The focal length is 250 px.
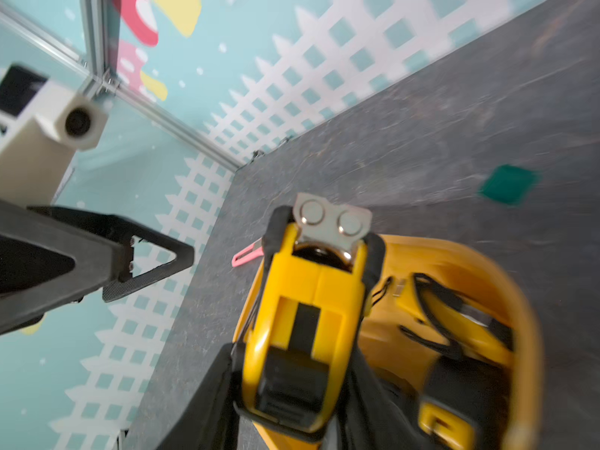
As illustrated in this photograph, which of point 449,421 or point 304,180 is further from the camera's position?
point 304,180

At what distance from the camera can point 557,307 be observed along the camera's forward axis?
0.534 feet

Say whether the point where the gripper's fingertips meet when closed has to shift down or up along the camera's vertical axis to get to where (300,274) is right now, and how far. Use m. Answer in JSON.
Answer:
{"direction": "up", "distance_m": 0.036}

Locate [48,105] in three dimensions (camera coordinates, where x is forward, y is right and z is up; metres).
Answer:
(0.145, -0.157, 0.069)

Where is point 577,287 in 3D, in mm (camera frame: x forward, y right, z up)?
(160, 163, -34)

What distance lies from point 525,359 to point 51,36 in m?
0.928

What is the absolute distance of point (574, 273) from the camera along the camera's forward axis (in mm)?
164

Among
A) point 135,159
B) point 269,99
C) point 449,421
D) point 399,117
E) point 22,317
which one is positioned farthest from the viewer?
point 135,159

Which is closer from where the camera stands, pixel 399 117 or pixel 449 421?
pixel 449 421

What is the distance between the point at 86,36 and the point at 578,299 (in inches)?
30.75

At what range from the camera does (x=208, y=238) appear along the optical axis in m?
0.773

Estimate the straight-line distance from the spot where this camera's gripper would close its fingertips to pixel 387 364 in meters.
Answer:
0.160

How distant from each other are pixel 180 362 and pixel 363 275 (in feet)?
1.910

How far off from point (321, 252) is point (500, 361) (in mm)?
123

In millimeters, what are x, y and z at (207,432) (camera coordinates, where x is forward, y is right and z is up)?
(64, -24, -49)

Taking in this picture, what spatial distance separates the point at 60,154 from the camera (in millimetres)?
162

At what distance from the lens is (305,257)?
7.3 cm

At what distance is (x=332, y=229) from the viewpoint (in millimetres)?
71

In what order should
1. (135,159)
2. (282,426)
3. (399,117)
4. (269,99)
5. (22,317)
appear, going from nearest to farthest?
1. (282,426)
2. (22,317)
3. (399,117)
4. (269,99)
5. (135,159)

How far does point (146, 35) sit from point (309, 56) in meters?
0.346

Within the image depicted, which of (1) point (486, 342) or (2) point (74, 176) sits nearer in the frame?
(1) point (486, 342)

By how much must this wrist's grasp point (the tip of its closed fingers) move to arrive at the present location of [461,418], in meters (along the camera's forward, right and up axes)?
(0.029, 0.080, -0.037)

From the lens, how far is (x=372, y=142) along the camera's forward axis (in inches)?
13.81

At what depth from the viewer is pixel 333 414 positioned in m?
0.070

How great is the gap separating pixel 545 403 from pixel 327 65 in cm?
44.4

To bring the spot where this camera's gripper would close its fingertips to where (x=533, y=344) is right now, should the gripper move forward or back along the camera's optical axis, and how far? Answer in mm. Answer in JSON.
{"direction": "forward", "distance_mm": 20}

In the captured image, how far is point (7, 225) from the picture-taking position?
98mm
